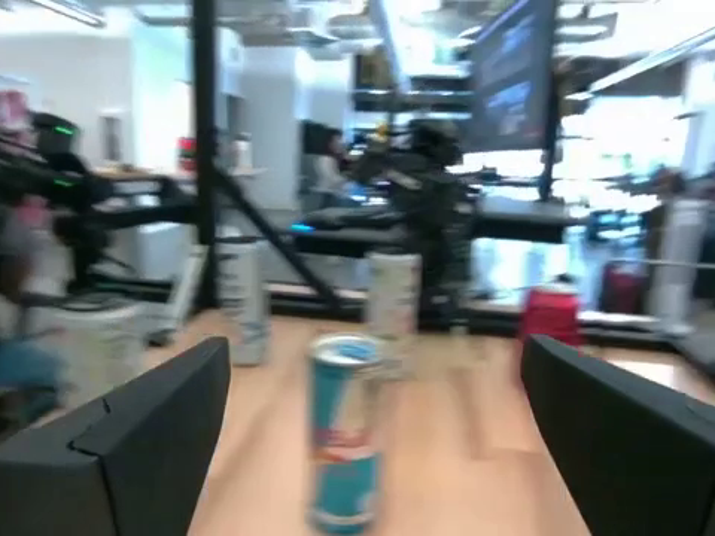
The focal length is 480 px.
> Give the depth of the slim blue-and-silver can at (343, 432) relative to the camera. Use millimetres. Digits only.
316
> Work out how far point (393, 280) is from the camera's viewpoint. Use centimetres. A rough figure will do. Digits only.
55
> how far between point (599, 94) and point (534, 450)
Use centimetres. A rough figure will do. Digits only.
499
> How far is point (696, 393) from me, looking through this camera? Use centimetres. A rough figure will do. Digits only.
59
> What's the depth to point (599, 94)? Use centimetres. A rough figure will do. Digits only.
462
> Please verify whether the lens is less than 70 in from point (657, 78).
No
